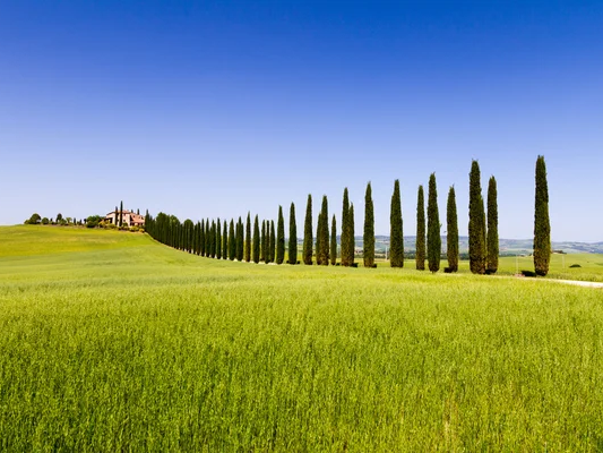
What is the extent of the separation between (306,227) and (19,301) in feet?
134

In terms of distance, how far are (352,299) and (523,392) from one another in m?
5.19

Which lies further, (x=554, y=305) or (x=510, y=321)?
(x=554, y=305)

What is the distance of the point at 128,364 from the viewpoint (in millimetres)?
4281

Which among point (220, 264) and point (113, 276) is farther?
point (220, 264)

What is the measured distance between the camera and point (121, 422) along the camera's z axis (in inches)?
118

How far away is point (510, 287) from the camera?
1245 centimetres

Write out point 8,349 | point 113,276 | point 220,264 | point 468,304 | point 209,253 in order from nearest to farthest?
1. point 8,349
2. point 468,304
3. point 113,276
4. point 220,264
5. point 209,253

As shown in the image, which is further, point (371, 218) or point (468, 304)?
point (371, 218)

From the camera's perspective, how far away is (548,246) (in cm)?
2766

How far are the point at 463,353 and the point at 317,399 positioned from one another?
2.46 metres

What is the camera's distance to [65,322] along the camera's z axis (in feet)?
20.2

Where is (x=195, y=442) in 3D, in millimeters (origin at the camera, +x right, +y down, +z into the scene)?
(-821, 1667, 2747)

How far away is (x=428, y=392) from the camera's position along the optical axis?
3644 mm

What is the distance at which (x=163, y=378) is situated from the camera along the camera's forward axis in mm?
3839

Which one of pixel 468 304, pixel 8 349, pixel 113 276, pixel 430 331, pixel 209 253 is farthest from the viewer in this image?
pixel 209 253

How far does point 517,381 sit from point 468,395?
85 centimetres

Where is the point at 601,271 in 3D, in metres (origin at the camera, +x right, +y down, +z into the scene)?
(29.85, 4.48, 35.10)

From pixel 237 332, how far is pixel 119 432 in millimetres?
2702

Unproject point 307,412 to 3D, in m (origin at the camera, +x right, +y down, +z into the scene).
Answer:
(0.05, 1.61, 3.07)

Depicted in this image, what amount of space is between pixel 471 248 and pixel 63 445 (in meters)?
32.6

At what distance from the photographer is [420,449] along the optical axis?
2.67 metres

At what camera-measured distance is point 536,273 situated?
91.3ft
